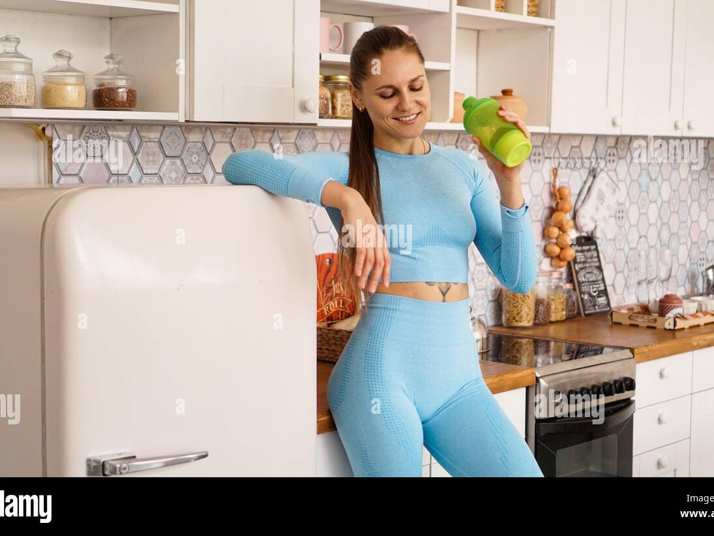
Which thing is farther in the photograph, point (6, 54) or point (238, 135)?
point (238, 135)

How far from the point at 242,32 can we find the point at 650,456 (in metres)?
1.88

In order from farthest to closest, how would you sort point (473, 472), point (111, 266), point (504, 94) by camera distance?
point (504, 94), point (473, 472), point (111, 266)

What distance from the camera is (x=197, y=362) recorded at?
180 centimetres

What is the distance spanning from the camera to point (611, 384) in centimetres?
298

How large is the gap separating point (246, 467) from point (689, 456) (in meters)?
2.02

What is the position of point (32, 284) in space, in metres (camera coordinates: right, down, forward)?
(-0.54, 0.03, 1.69)

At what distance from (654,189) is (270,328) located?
2.76m

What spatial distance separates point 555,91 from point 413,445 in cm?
160

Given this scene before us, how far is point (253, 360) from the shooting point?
6.22ft

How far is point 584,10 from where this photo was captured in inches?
130

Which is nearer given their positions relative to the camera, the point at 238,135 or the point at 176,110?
the point at 176,110

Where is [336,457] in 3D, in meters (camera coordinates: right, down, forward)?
(-0.04, 0.42, 2.23)

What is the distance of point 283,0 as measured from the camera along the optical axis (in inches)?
94.8

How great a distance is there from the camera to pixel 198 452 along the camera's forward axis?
1818 mm

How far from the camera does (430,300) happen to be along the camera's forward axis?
2.13 metres

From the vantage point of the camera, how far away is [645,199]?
4.21m

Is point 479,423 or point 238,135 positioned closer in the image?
point 479,423

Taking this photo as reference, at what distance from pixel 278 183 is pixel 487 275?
1802 mm

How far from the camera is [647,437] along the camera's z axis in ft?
10.5

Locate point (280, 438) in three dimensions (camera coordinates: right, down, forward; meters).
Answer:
(-0.15, 0.33, 1.97)

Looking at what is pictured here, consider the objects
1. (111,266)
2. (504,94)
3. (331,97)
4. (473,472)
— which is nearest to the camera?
(111,266)

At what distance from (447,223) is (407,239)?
0.09m
